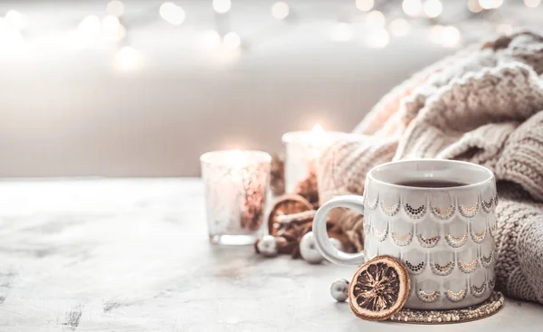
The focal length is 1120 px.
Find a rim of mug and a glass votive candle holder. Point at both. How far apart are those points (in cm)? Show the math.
Rim of mug: at (431, 188), depth ≈ 73.6 cm
Glass votive candle holder: at (235, 194), depth ≈ 92.6 cm
Offset in the image plane ≈ 13.5 cm
Depth offset = 92.6 − 73.6 = 19.0 cm
Distance = √(offset in the image plane² + depth offset²) = √(13.5² + 19.0²) = 23.3 cm
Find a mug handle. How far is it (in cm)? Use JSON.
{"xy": [323, 232], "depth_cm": 79.3}
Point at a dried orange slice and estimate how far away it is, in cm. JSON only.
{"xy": [379, 289], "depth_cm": 74.5}
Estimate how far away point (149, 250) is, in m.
0.909
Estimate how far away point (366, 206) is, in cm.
77.1
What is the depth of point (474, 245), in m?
0.745
